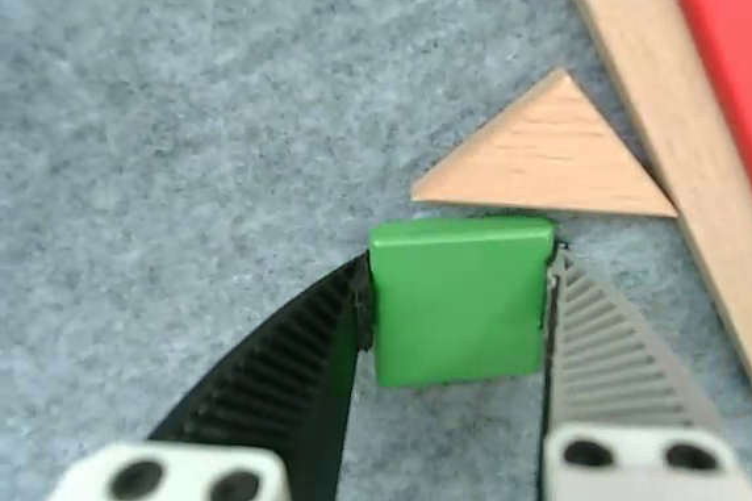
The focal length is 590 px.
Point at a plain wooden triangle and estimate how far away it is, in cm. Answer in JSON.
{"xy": [544, 154], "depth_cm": 10.2}
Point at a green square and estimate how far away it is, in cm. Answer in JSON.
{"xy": [460, 300], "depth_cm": 11.7}
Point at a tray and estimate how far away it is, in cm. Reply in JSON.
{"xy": [631, 42], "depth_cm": 9.4}
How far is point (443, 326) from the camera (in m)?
0.120
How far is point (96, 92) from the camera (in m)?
0.108
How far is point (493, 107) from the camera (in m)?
0.108
